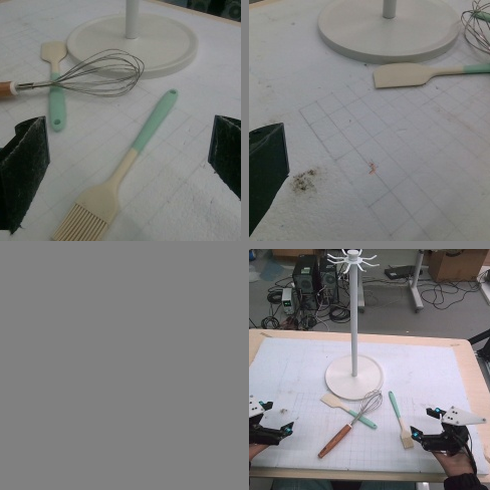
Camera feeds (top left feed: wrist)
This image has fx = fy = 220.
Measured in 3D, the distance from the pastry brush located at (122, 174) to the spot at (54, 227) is 2.6 inches.
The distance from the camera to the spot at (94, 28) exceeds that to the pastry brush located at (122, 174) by 7.7 inches.
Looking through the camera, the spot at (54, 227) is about 6.2 inches away.
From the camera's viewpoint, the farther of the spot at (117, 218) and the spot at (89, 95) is the spot at (89, 95).
